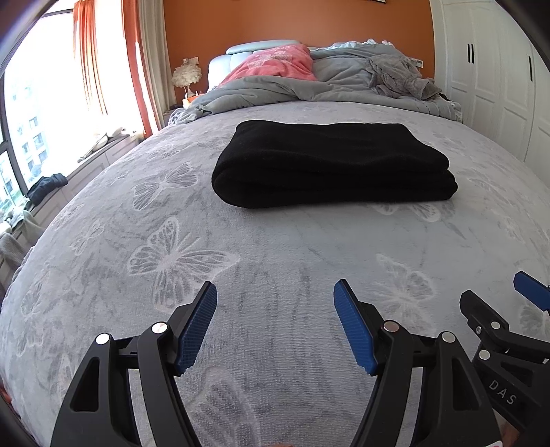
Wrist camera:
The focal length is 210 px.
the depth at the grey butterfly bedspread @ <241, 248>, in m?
0.18

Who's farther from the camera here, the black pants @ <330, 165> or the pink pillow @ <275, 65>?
pink pillow

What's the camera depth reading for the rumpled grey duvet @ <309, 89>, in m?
0.87

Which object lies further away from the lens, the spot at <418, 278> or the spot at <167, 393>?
spot at <418, 278>

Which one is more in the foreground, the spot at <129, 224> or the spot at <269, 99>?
spot at <129, 224>

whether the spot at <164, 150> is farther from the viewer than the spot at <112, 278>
Yes.

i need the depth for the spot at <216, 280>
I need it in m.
0.16

